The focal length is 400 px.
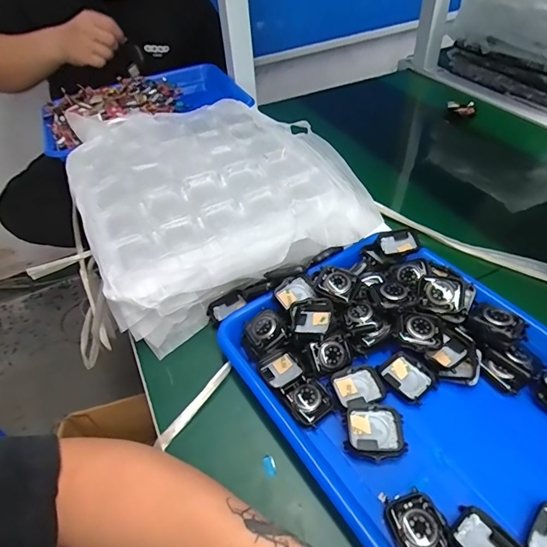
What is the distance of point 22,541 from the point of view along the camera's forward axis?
25.9cm

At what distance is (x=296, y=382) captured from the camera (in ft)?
1.182

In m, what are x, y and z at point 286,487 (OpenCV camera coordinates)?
(0.011, 0.170, 0.322)

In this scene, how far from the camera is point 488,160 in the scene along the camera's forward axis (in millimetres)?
839

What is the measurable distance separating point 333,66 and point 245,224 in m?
1.291

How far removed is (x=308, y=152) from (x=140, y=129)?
25.5cm

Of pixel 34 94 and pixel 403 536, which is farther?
pixel 34 94

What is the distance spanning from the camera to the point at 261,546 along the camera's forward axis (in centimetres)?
23.1

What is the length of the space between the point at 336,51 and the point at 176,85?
2.954 ft

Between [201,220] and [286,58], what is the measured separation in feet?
3.716

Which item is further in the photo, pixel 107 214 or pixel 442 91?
pixel 442 91

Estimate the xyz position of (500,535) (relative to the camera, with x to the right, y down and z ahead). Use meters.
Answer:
(0.156, 0.180, 0.278)

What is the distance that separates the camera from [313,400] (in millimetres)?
351

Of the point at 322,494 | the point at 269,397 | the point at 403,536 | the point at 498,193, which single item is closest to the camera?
the point at 403,536

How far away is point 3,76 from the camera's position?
1072mm

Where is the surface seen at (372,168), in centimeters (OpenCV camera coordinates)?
(24.8, -26.4, 101.6)

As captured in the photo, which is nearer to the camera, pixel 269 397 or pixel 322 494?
pixel 322 494

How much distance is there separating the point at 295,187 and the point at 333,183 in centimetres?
4.5

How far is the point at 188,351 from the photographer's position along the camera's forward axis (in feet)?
1.360

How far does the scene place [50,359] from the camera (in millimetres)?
1307

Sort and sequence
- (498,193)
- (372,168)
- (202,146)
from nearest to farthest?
(202,146)
(498,193)
(372,168)

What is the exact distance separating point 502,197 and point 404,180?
251 mm

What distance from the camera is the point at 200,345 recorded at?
0.418 metres
